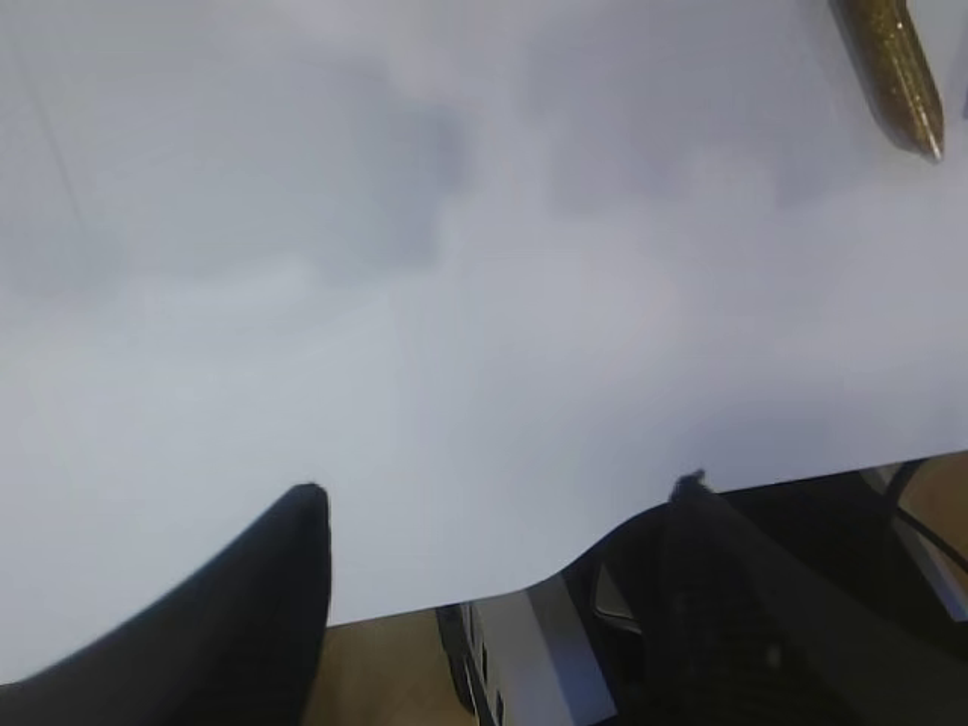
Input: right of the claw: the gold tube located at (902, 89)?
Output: yes
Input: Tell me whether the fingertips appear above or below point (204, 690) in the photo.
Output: above
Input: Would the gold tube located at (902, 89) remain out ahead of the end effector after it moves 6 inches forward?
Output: no
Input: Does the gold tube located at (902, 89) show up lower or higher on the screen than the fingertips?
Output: higher
